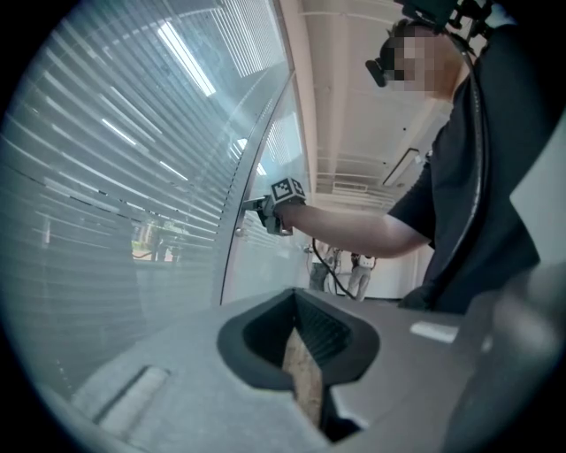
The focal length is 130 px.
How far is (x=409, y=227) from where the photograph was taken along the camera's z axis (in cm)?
24.3

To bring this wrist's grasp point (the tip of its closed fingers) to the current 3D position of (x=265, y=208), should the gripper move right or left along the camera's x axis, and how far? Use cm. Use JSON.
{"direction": "left", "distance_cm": 6.4}

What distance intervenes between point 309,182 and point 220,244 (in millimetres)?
2279

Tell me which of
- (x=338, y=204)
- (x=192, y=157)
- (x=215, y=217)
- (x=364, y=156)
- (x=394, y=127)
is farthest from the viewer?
(x=338, y=204)

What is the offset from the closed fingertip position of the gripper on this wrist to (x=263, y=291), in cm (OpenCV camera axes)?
(-13.6, 33.6, 60.7)

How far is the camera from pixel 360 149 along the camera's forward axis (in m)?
2.62

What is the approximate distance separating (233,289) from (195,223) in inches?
10.89

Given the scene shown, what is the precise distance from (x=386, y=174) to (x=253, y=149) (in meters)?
4.04

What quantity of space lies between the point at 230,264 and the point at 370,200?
13.057 ft

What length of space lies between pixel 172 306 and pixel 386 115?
3.31m

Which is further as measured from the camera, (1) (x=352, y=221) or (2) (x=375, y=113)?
(2) (x=375, y=113)

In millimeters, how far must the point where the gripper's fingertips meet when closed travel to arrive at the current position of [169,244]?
278

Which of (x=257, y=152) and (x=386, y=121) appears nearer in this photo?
(x=257, y=152)

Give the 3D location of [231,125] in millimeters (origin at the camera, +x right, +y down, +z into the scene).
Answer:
(-176, -322, 359)

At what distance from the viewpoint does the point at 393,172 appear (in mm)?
2174

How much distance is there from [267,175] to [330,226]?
1.561ft

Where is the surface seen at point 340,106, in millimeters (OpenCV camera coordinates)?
(967, -2081, 1810)

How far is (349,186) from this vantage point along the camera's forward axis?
343.4 cm

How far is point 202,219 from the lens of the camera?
1.042 ft

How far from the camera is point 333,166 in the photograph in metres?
3.38

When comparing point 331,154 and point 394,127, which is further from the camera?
point 331,154

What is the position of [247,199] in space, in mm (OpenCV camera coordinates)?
(-138, -90, 471)

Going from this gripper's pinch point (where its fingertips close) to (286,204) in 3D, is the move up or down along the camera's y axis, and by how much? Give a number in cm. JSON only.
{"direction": "up", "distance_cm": 10.6}

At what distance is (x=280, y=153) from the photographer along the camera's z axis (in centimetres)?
81.3

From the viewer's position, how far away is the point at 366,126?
2.03 meters

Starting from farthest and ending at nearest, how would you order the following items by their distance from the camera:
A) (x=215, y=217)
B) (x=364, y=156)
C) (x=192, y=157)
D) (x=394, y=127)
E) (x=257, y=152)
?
(x=364, y=156) → (x=394, y=127) → (x=257, y=152) → (x=215, y=217) → (x=192, y=157)

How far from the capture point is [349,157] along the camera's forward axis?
293.7cm
